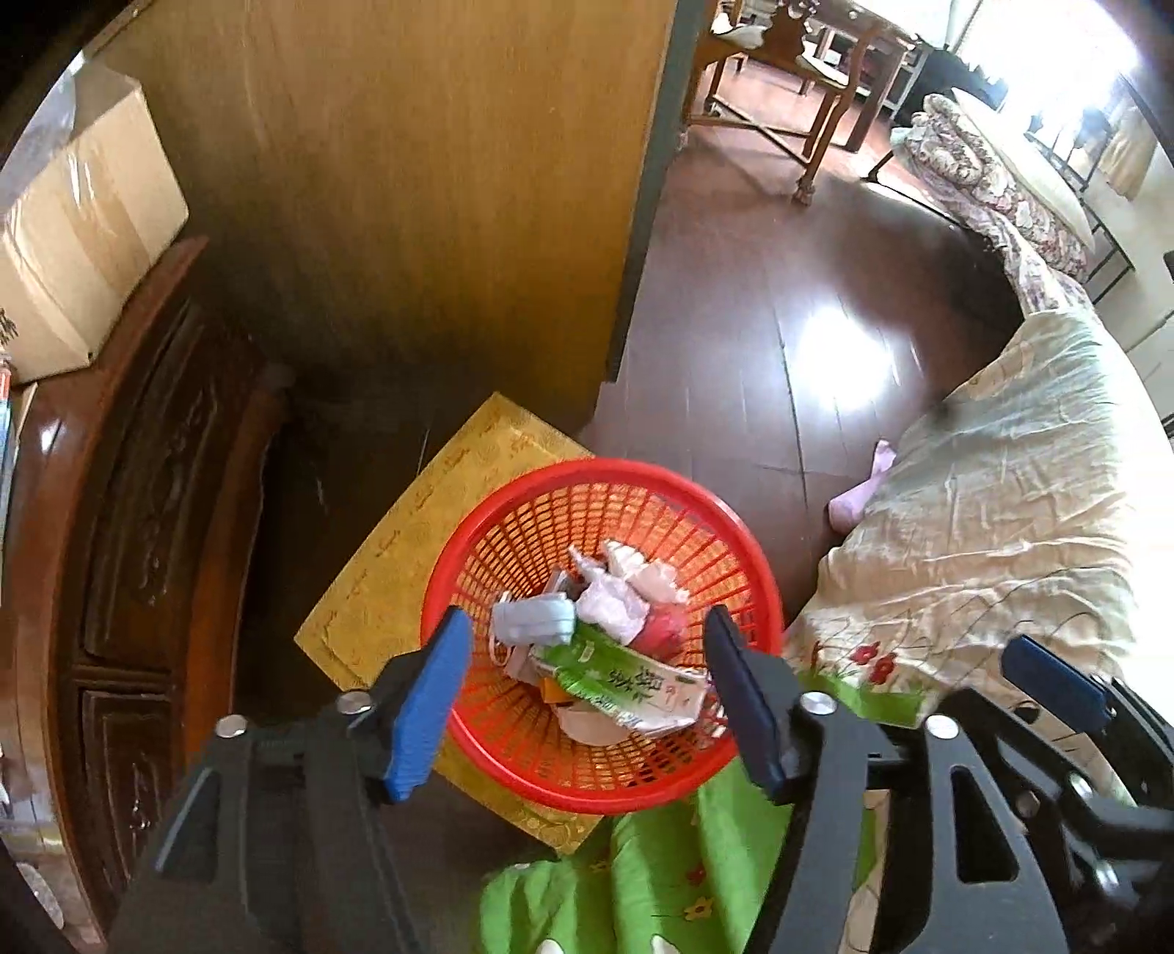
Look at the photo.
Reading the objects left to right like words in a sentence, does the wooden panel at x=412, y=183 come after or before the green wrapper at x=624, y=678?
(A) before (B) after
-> A
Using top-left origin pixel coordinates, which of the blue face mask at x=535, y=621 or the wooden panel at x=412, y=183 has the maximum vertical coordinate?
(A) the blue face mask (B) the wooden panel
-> A
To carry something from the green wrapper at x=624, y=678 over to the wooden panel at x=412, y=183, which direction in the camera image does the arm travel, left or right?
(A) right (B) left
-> B
